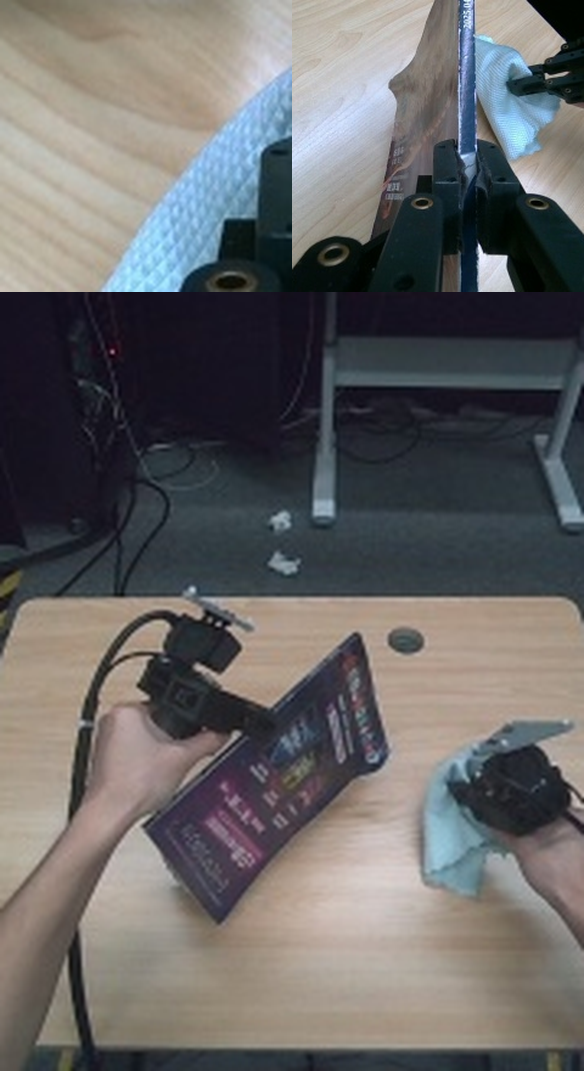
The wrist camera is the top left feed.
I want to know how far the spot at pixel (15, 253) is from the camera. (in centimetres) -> Depth: 18.0 centimetres.
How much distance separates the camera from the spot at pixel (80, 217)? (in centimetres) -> It's roughly 18.1 centimetres from the lens.
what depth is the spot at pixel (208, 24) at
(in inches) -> I'd estimate 8.0 inches.
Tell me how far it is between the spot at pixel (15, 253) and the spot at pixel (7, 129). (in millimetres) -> Approximately 40 millimetres.
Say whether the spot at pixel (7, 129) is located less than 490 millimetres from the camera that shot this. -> Yes
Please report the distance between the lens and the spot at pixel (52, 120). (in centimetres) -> Approximately 19.6 centimetres.
